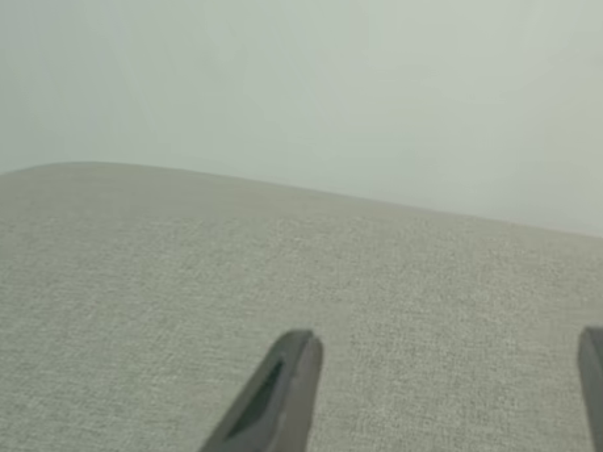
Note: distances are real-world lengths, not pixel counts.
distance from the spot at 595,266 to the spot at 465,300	108 mm
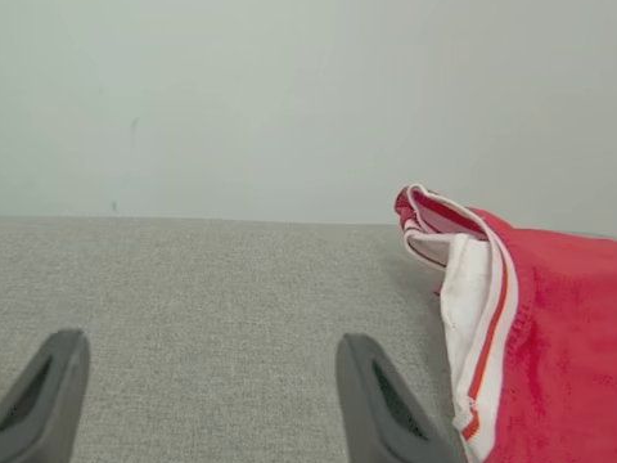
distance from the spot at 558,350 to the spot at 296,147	438 mm
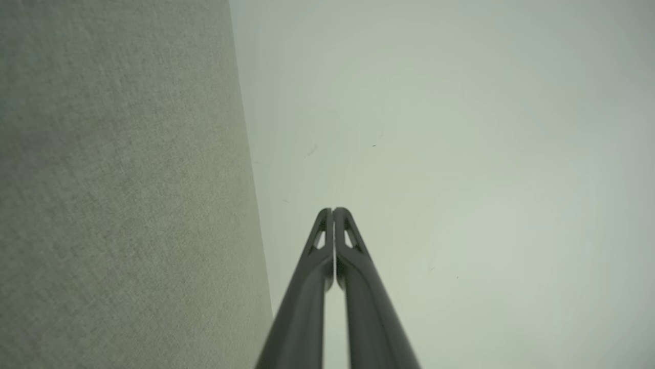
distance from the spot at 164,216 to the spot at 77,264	60 mm
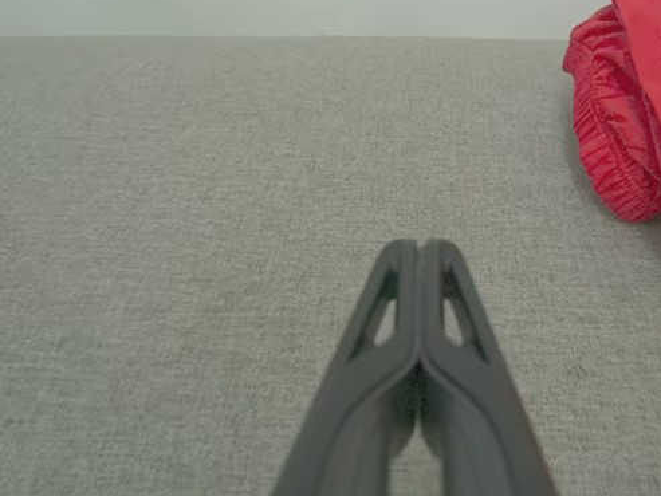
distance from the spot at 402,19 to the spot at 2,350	531 mm
